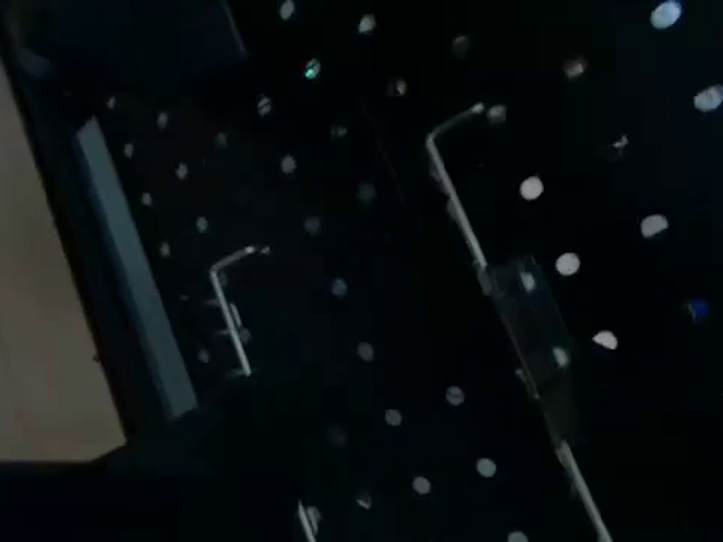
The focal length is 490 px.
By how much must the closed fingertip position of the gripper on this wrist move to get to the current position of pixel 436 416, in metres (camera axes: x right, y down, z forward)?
(0.013, 0.044, 0.103)

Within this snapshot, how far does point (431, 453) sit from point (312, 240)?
0.112m

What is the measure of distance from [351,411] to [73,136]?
0.243 metres

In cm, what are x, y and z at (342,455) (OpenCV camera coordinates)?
(-0.9, 8.9, 23.5)

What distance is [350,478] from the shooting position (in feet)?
0.767

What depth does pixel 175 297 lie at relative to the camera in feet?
0.925

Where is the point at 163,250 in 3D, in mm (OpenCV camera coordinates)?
(-111, -11, 284)

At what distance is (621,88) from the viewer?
16.8cm

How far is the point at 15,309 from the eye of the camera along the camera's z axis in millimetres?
267

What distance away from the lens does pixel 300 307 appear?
241 mm

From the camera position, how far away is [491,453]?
0.655ft

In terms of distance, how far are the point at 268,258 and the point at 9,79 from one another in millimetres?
216

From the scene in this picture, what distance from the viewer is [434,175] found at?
201 millimetres

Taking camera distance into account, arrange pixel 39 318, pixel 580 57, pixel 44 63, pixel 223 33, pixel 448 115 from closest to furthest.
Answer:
pixel 580 57
pixel 448 115
pixel 223 33
pixel 39 318
pixel 44 63

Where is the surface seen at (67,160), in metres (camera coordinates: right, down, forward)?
(-0.177, -0.067, 0.308)

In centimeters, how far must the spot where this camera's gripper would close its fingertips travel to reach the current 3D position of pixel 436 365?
10.4

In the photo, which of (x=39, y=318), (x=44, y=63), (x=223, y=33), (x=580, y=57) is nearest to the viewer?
(x=580, y=57)

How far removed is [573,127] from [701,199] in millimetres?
51

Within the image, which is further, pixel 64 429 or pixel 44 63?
pixel 44 63

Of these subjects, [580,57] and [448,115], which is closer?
[580,57]

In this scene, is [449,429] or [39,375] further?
[39,375]

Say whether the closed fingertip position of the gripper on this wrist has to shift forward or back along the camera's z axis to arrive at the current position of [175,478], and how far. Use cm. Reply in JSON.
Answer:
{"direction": "back", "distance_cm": 5.6}

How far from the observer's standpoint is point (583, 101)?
0.174 meters

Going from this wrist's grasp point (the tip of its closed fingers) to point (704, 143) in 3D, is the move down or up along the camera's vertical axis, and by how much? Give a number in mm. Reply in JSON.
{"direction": "up", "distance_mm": 62}

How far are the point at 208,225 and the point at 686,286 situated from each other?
223 millimetres

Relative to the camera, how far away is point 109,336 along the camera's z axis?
0.287 metres

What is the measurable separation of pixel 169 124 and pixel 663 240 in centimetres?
24.8
